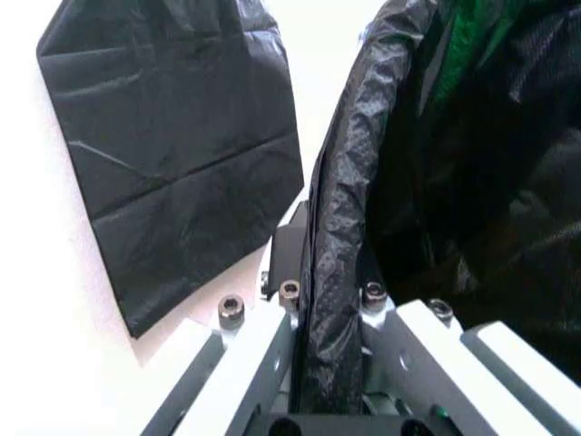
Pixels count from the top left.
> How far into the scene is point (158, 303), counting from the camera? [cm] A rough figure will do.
36 cm.
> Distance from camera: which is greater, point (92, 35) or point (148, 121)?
It's point (148, 121).
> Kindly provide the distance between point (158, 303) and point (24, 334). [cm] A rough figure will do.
That's roughly 13 cm.
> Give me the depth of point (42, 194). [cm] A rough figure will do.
29 cm.
